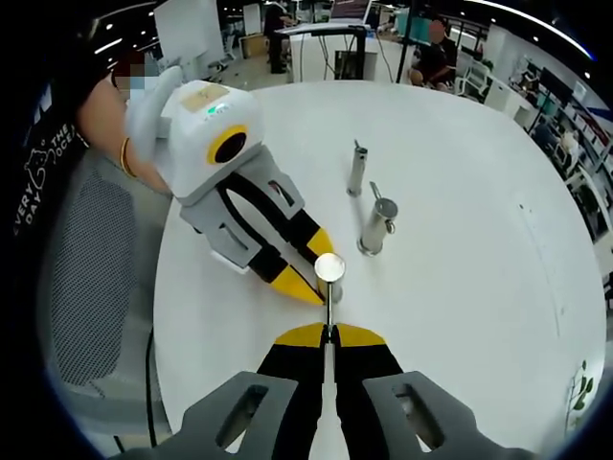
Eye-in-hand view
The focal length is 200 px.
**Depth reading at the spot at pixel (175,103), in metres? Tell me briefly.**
Relative to the camera, the spot at pixel (175,103) sits at a depth of 0.066 m.

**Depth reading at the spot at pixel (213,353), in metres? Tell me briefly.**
Relative to the camera, the spot at pixel (213,353) sits at a depth of 0.151 m.

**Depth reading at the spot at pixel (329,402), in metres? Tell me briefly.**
Relative to the camera, the spot at pixel (329,402) sits at a depth of 0.131 m.

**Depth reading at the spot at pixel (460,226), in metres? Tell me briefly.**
Relative to the camera, the spot at pixel (460,226) sits at a depth of 0.213 m.

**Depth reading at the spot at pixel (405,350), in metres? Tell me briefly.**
Relative to the camera, the spot at pixel (405,350) sits at a depth of 0.152 m.

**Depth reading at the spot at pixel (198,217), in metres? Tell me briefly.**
Relative to the camera, the spot at pixel (198,217) sits at a depth of 0.121 m.

